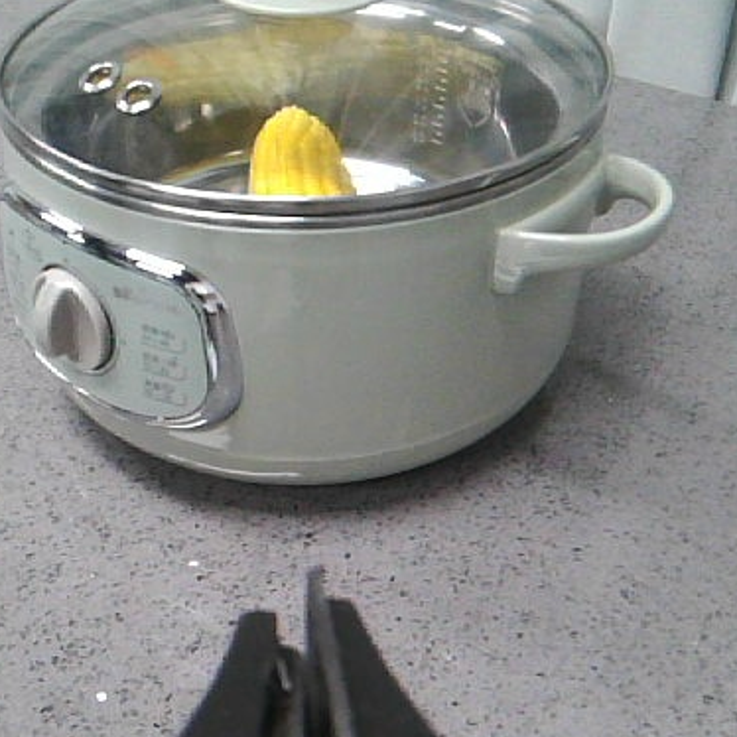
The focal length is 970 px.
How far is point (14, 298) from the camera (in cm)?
37.9
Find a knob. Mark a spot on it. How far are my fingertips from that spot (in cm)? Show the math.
Where the fingertips would meet: pixel (306, 682), depth ≈ 11.7 cm
Knob: pixel (71, 326), depth ≈ 34.7 cm
Ahead = object depth - fingertip depth = 34.7 - 11.7 = 23.0 cm
Right of the fingertips ≈ -7.8 cm
Down from the fingertips ≈ -6.4 cm
Straight-line distance = √(ahead² + right² + down²) = √(23.0² + (-7.8)² + (-6.4)²) = 25.1 cm
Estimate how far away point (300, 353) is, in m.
0.33
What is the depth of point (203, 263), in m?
0.31
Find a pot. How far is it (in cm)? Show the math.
Pixel: (302, 339)
Edge pixels: (2, 225), (663, 225)
Size in the image = 663 - 2 = 661 px
Real size ≈ 23.1 cm
Depth = focal length × real size / size in the image = 970 × 23.1 / 661 = 33.9 cm
